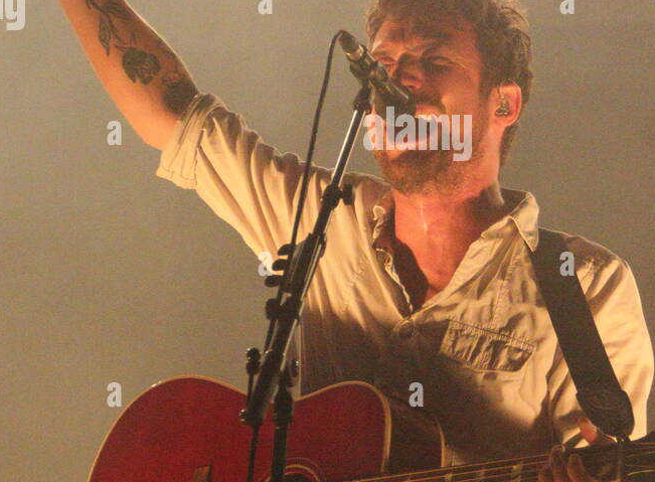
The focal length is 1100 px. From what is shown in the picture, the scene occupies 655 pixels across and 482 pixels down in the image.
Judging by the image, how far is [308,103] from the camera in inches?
134

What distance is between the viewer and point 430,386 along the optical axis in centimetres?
319

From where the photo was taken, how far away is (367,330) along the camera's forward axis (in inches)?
129

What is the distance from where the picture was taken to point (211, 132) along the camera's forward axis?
11.3ft

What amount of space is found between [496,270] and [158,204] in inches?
42.1

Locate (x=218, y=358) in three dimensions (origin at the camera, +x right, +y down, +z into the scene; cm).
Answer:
(-33, 35, 341)

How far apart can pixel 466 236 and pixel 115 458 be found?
1209mm

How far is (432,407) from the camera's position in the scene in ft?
10.4

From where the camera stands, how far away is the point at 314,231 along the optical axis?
304cm

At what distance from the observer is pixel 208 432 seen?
316cm

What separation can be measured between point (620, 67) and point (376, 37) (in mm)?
753

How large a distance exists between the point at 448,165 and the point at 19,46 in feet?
4.64

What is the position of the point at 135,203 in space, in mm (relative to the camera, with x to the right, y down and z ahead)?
(-593, -117, 3487)

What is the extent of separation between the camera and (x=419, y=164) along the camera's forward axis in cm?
328

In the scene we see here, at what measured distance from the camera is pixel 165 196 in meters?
3.48

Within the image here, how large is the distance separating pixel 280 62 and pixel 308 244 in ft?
2.26

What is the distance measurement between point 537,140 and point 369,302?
27.7 inches

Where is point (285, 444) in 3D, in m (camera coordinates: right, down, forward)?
(-0.10, 0.51, 2.84)
